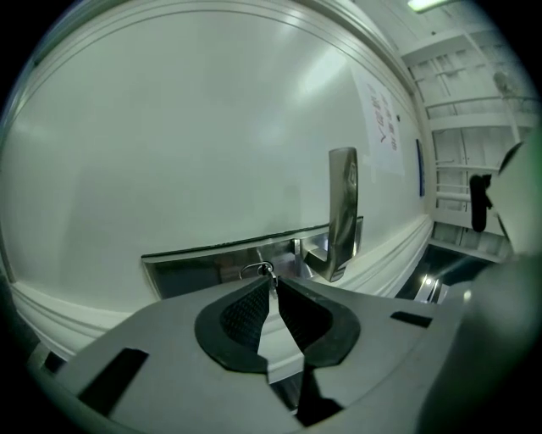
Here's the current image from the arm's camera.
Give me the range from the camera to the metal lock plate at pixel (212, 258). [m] The camera is separated from the metal lock plate at pixel (212, 258) by 0.115 metres.
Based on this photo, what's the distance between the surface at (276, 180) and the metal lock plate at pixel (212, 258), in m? The real-world distance between the surface at (276, 180) and the metal lock plate at pixel (212, 258) is approximately 0.106 metres.
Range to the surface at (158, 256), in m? The surface at (158, 256) is at a depth of 0.103 metres.
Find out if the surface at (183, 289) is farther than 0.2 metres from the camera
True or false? False.
